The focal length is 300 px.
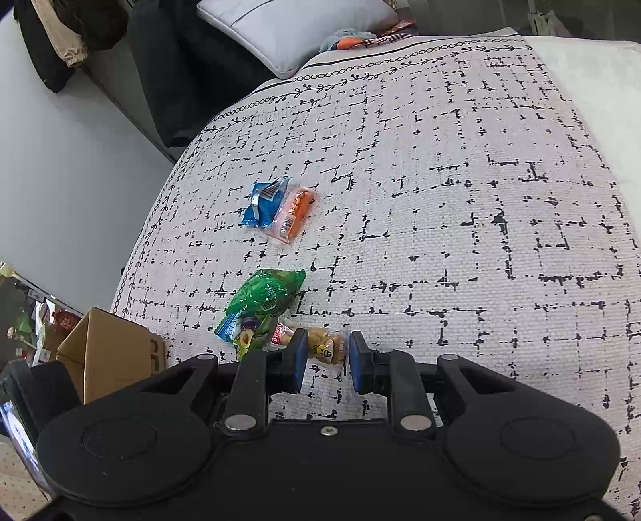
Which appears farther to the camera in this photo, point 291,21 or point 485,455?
point 291,21

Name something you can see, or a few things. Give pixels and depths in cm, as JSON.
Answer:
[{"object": "orange packet", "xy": [295, 217], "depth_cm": 27.6}, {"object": "dark blue packet", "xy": [263, 204], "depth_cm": 28.9}, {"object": "white cloth", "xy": [461, 200], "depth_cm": 20.1}, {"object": "glossy green pouch", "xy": [267, 297], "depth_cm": 21.1}]

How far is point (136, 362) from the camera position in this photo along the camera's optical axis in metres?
0.24

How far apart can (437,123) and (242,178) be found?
0.799 feet

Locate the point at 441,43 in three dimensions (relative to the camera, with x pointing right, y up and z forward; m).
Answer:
(0.164, 0.321, 0.324)

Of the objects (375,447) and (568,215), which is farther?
(568,215)

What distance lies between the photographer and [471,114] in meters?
0.24

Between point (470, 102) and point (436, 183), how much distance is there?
0.12m

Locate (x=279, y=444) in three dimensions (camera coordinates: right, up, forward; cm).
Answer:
(-1.0, -3.6, 5.1)

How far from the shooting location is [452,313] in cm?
16.7

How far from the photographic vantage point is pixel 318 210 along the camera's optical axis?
0.917 feet

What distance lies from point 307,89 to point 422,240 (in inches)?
13.35

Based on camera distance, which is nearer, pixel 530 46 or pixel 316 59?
pixel 530 46

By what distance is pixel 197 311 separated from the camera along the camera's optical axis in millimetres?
290

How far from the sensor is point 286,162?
0.34 metres

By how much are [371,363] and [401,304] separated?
0.307 ft

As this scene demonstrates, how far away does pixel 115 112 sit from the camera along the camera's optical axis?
3.525ft

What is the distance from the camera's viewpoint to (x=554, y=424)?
0.04m
